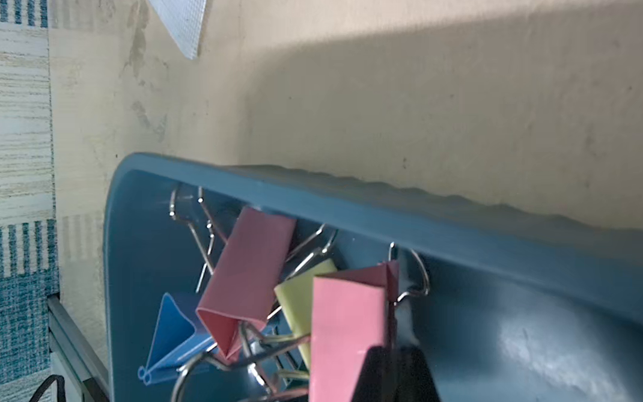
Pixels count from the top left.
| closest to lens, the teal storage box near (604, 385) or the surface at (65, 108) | The teal storage box near (604, 385). |
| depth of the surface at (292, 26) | 18.7 cm. |
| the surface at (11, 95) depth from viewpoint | 62.7 cm. |
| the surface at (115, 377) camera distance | 21.3 cm. |
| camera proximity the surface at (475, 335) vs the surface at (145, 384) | The surface at (475, 335). |
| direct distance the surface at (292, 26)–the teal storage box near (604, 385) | 17.3 cm. |
